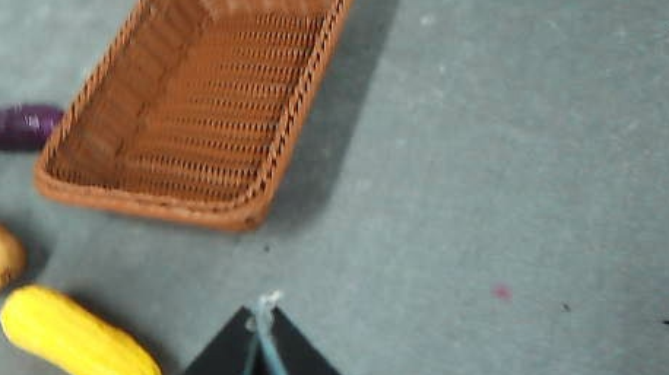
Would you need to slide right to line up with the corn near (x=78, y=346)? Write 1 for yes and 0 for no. 0
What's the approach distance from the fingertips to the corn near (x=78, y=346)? About 23.2 cm, forward only.
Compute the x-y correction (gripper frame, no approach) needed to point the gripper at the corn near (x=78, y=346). Move the gripper 11.6 cm left and 16.4 cm down.
